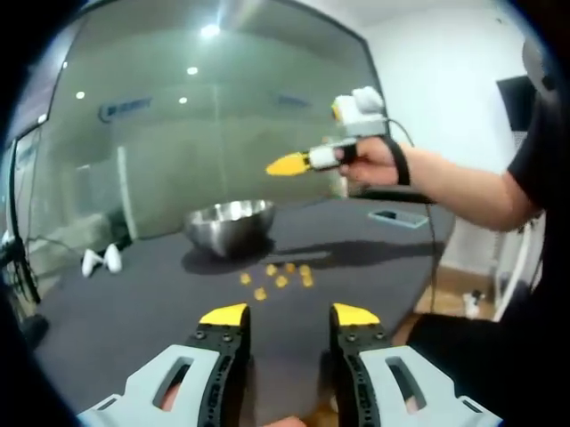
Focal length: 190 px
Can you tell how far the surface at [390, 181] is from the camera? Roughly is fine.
Around 10 inches

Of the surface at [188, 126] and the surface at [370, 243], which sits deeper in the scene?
The surface at [188, 126]

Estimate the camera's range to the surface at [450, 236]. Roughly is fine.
Around 12 inches

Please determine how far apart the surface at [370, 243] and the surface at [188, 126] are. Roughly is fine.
Around 29 inches

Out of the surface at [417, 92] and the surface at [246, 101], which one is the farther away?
The surface at [417, 92]

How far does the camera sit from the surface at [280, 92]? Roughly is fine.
Around 32 inches

